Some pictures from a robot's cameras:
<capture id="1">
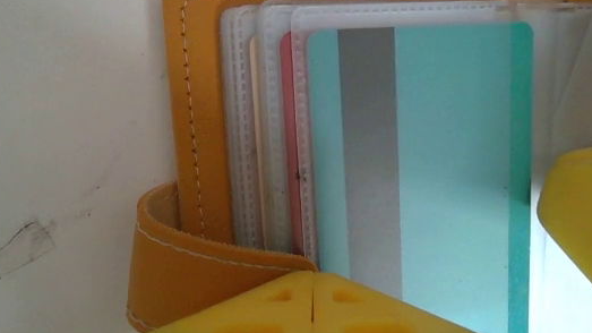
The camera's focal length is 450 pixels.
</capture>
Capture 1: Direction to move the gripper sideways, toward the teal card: right.
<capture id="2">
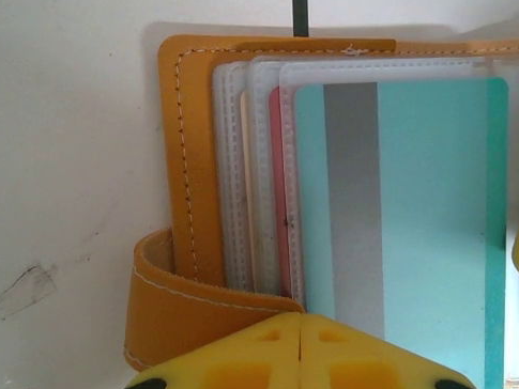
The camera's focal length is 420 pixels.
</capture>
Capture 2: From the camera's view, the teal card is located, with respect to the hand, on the right.
